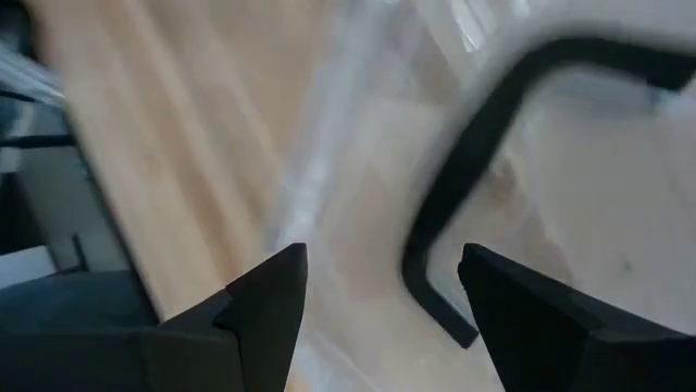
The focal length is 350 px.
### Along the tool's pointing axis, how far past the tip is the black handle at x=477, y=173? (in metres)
Around 0.020m to go.

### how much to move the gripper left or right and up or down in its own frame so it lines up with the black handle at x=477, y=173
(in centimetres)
It's 3.2cm to the right and 2.1cm up.

